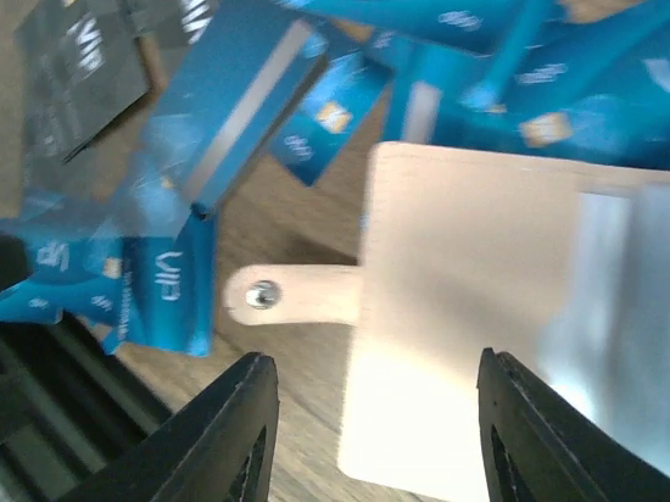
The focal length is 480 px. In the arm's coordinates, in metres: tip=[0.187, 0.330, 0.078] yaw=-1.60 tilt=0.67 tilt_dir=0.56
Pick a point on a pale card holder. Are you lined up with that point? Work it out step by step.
Pale card holder: at (464, 271)
Where the gripper would land if lowered vertically: (439, 344)
Gap right in the picture ≈ 0.007 m
Gap up in the picture ≈ 0.021 m
Picture right, in the arm's axes = (cos(yaw), sin(yaw)) = (cos(-1.60), sin(-1.60)) = (-0.029, -1.000)
Picture up, in the arm's axes = (-sin(yaw), cos(yaw)) = (1.000, -0.029)
Move = gap right * picture right + gap up * picture up = 0.007 * (-0.029, -1.000) + 0.021 * (1.000, -0.029) = (0.021, -0.008) m
Target = tip + move = (0.187, 0.330) + (0.021, -0.008) = (0.208, 0.322) m
Distance to move = sqrt(0.021^2 + (-0.008)^2) = 0.022 m
Lined up (within 0.02 m)? 0.022 >= 0.02, so no
